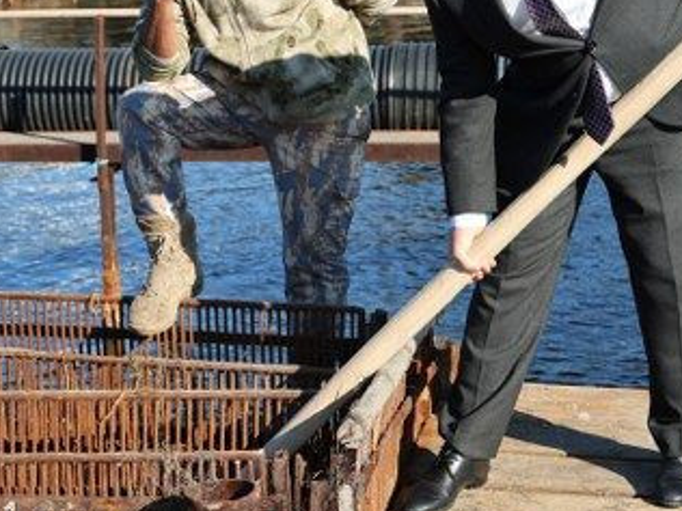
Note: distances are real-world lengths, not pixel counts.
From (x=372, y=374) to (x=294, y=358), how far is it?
42.9 inches

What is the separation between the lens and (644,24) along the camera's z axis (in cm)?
411

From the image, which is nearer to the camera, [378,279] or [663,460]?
[663,460]

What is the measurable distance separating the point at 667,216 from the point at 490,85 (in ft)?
2.03

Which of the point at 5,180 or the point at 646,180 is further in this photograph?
the point at 5,180

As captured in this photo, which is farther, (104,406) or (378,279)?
(378,279)

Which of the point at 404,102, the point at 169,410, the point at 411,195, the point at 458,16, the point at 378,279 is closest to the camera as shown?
the point at 458,16

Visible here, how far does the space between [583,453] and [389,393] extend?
81 centimetres

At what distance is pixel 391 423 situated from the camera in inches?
184

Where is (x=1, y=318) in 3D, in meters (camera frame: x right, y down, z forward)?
(-1.38, 0.25, 6.13)

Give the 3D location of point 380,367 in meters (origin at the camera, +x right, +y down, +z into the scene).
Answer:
(0.12, 0.33, 4.50)

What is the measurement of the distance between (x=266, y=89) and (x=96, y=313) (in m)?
1.24

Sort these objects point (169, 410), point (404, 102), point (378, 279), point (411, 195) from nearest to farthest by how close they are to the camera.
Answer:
1. point (169, 410)
2. point (404, 102)
3. point (378, 279)
4. point (411, 195)

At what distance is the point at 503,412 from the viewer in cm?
455

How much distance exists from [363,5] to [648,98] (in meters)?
1.59

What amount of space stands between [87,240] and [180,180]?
9.49 metres

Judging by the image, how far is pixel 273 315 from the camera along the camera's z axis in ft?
18.4

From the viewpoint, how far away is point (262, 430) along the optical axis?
504cm

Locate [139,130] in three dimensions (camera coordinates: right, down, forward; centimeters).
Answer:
(-73, -45, 547)

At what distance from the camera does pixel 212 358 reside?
18.9ft

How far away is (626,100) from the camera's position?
13.1 feet

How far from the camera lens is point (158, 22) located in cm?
511

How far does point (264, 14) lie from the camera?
5183 mm
